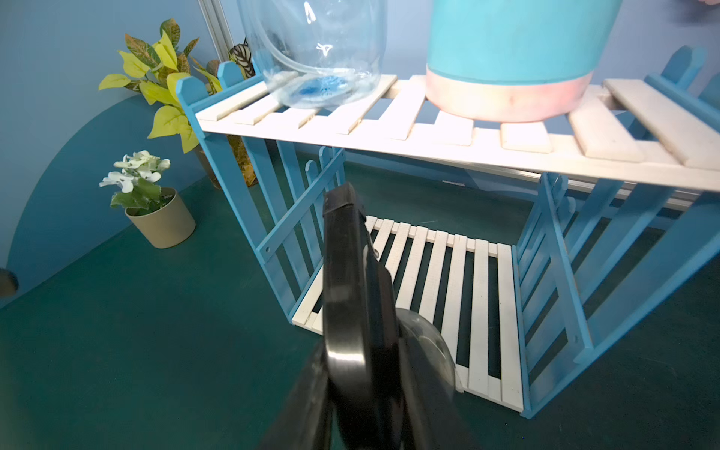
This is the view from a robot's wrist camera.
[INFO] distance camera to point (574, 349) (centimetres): 18.3
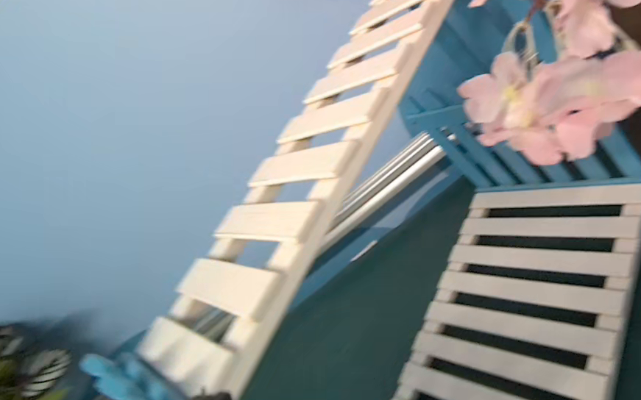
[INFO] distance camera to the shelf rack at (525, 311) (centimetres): 43.6
